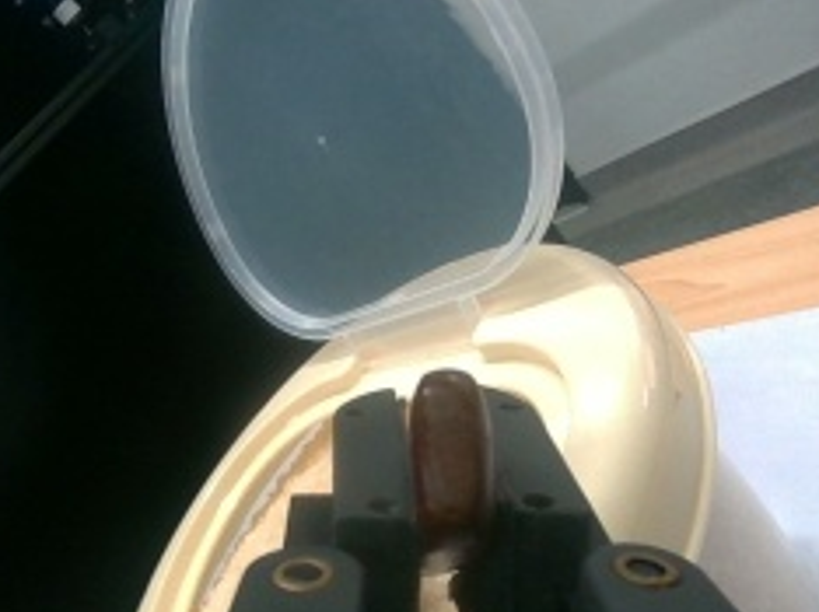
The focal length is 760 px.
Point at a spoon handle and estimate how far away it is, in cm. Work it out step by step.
Pixel: (449, 463)
Edge pixels: (451, 372), (451, 568)
Size in pixels = 568 − 372 = 196 px
True size ≈ 2.4 cm
Depth = focal length × true size ÷ size in pixels = 760 × 2.4 ÷ 196 = 9.3 cm
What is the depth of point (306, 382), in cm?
29.1
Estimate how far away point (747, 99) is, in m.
1.801
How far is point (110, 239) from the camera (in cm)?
127.9
